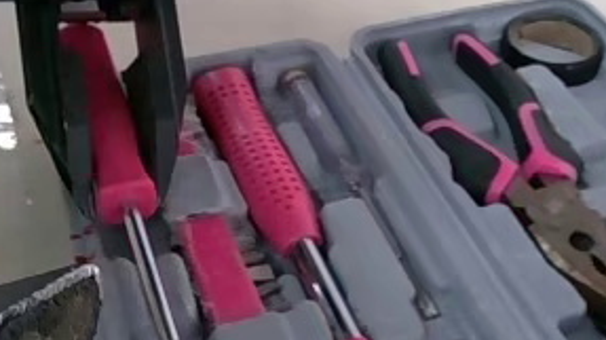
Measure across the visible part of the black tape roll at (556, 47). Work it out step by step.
True size ≈ 4.5 cm
Edges: (505, 29), (600, 63)
Size in pixels = √((600 - 505)² + (63 - 29)²) = 101 px
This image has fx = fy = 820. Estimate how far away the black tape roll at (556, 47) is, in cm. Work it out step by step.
Depth = focal length × true size / size in pixels = 820 × 4.5 / 101 = 36.5 cm
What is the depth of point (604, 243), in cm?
28.1
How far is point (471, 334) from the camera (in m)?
0.26
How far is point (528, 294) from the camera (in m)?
0.26
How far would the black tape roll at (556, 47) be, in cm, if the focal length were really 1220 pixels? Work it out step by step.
Depth = focal length × true size / size in pixels = 1220 × 4.5 / 101 = 54.4 cm
